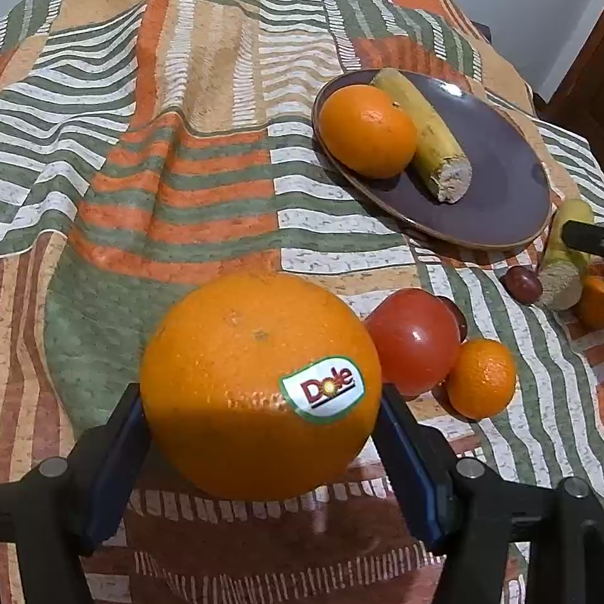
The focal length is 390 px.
Operator: If you rotated the image a full 360 degrees, which side of the tomato at pixel [413, 340] would the big orange at pixel [261, 385] be on, left or right?
A) left B) right
Robot: A
Operator: Which way would a fan aimed from the tomato at pixel [413, 340] at the dark small fruit at pixel [521, 284] push the air, left or right as seen by the camera?
A) right B) left
Robot: A
Operator: Pulling the purple plate at pixel [505, 178] to centre it in the picture: is the leading edge its right or left side?
A) right B) left
Robot: B
Operator: Scanning the photo from its right edge to its left, does the centre come before or after the dark small fruit at pixel [521, 284]?
A) after B) before
Robot: A
Operator: To focus on the dark small fruit at pixel [521, 284] instead of the big orange at pixel [261, 385], should a photographer set the lens nearer or farther?
A) farther B) nearer
Robot: A
